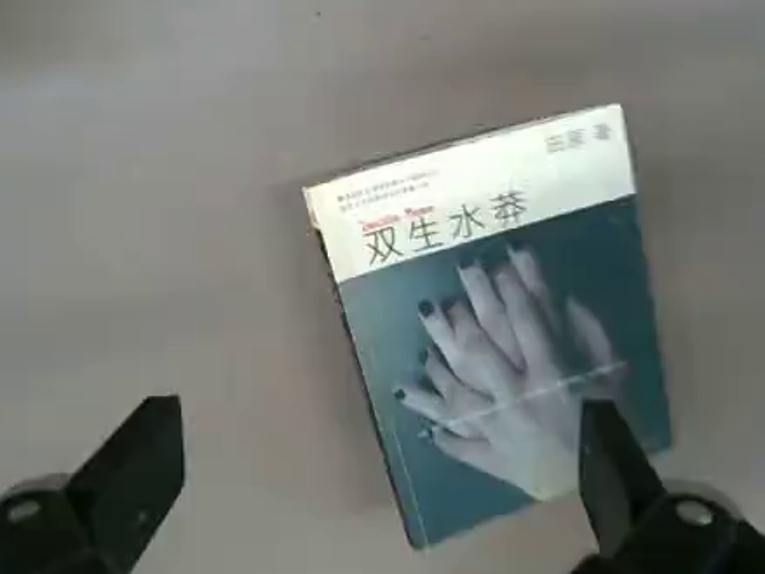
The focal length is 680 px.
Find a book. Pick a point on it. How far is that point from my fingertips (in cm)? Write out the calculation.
Where the fingertips would meet: at (385, 409), depth ≈ 15.6 cm
Book: at (485, 259), depth ≈ 35.1 cm
Forward = object depth - fingertip depth = 35.1 - 15.6 = 19.5 cm
Right of the fingertips ≈ 4.1 cm
Down from the fingertips ≈ -1.5 cm
Distance = sqrt(forward^2 + right^2 + down^2) = sqrt(19.5^2 + 4.1^2 + (-1.5)^2) = 20.0 cm
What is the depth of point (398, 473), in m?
0.358
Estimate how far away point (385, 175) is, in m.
0.330
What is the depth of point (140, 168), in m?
0.359
